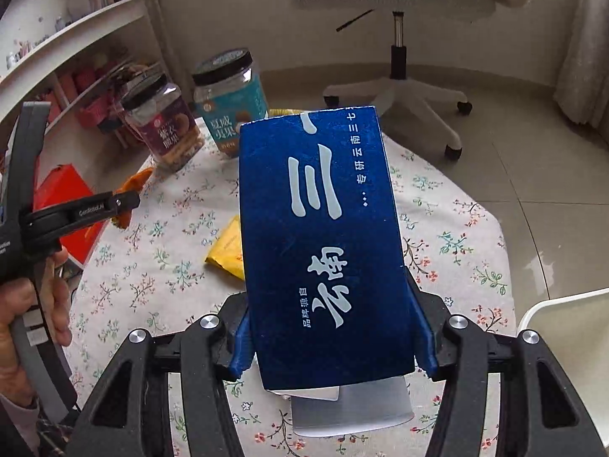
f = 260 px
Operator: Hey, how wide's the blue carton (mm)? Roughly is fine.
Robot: 59
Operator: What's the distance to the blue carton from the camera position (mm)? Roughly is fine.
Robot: 90
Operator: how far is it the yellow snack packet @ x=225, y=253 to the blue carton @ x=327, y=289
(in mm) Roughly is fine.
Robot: 218
